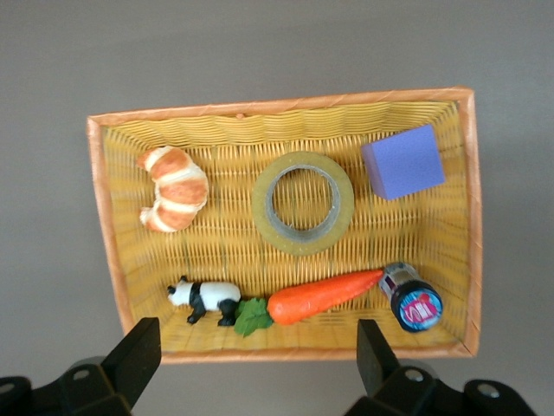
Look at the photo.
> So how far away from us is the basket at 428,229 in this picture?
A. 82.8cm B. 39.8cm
B
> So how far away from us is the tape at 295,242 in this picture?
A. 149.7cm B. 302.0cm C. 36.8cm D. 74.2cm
C
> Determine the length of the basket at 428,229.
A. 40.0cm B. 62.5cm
A
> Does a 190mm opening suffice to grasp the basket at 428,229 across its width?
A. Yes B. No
B
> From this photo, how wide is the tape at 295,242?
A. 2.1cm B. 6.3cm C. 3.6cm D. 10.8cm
D
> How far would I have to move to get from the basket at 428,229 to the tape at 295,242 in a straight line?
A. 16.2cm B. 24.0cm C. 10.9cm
A
